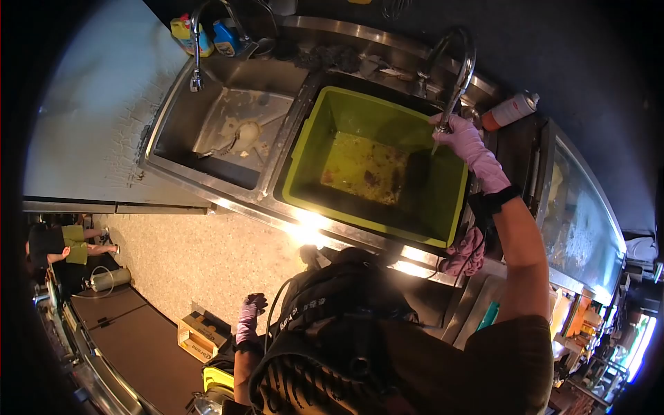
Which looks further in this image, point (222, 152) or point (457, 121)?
point (222, 152)

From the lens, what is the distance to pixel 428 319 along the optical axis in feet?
2.16

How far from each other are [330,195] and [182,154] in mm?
711

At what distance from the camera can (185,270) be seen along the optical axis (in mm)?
1192

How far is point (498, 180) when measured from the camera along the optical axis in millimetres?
283

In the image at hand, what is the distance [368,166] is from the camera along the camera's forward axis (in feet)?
2.49

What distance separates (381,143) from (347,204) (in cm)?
26.5

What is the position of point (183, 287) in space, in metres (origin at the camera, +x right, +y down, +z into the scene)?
(-1.230, 0.560, 1.175)

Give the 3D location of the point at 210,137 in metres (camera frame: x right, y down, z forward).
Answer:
(-0.582, -0.321, 0.731)

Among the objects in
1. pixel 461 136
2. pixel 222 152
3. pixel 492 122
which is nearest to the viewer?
pixel 461 136

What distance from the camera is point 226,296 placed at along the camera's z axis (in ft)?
3.91

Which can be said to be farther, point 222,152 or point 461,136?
point 222,152

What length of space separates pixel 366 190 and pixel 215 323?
1.41 m

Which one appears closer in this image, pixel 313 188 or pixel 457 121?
pixel 457 121

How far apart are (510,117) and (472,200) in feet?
1.13

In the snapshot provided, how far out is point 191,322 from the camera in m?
1.03

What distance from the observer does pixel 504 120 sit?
0.45m

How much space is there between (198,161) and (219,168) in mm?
122

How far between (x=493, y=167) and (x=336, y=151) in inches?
22.15

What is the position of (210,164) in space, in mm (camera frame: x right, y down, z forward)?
(-574, -205, 740)

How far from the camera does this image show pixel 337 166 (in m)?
0.76

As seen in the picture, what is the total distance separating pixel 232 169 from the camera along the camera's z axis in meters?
0.75

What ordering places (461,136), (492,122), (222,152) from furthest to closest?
(222,152) > (492,122) > (461,136)
